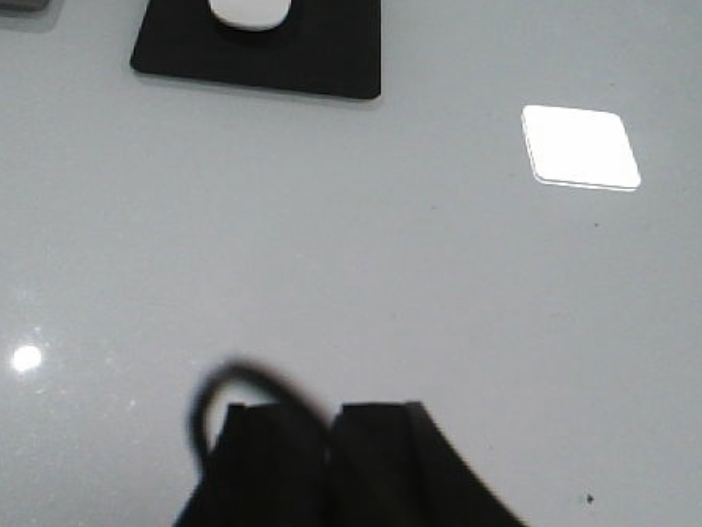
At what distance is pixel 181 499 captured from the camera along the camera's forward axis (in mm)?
330

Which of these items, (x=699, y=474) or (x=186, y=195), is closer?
(x=699, y=474)

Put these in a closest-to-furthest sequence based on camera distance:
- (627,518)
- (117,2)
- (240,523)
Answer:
(240,523) → (627,518) → (117,2)

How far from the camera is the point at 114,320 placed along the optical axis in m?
0.378

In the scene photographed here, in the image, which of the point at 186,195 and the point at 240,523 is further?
the point at 186,195

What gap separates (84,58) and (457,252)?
270 mm

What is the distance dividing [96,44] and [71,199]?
13.8 cm

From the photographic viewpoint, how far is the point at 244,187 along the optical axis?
445 mm

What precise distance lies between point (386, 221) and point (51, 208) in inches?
7.33

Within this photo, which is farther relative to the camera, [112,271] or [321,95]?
[321,95]

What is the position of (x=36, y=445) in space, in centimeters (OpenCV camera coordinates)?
(-13.6, 7.9, 33.3)

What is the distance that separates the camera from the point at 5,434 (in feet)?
1.096

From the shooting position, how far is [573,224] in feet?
1.535

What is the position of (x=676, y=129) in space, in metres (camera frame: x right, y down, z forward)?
(0.219, -0.091, 0.539)

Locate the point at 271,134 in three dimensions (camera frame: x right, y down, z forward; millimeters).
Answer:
(-49, -80, 477)

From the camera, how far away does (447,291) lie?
1.383 ft

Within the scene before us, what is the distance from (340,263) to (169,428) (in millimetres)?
130

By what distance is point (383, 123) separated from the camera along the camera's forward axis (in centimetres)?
49.9

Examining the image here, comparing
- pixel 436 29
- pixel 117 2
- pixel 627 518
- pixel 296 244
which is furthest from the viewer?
pixel 436 29

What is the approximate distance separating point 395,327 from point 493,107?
0.655 ft

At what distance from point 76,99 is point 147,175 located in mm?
78

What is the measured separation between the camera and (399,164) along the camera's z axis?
478 millimetres

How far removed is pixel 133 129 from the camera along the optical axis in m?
0.462
